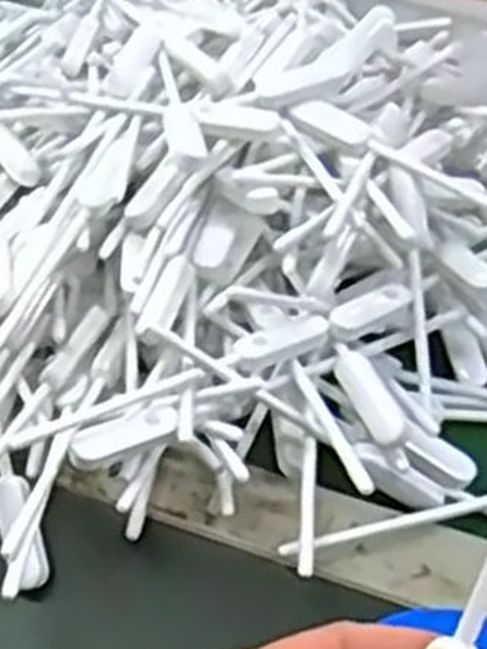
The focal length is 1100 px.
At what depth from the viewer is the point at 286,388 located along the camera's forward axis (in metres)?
0.473

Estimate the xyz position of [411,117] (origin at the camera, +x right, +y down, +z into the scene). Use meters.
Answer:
(0.085, -0.106, 0.564)

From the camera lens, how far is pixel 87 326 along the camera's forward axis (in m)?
0.475

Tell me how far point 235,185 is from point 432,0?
0.255m

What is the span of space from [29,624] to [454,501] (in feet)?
0.582

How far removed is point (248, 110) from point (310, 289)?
3.49 inches

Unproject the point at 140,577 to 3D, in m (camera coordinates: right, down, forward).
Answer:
(-0.042, 0.101, 0.447)

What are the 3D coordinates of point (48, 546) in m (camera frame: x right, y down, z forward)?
(-0.080, 0.090, 0.452)

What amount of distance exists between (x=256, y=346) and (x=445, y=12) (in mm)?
300

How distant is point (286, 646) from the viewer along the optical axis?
31.3 cm

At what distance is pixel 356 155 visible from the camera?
50.2 centimetres

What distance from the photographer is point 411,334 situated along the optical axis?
50.0 cm

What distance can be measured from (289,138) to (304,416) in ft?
0.424

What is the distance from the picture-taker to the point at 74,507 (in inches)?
18.33

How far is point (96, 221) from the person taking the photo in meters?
0.476

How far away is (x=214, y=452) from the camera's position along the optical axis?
1.442ft

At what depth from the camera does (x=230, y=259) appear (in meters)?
0.483
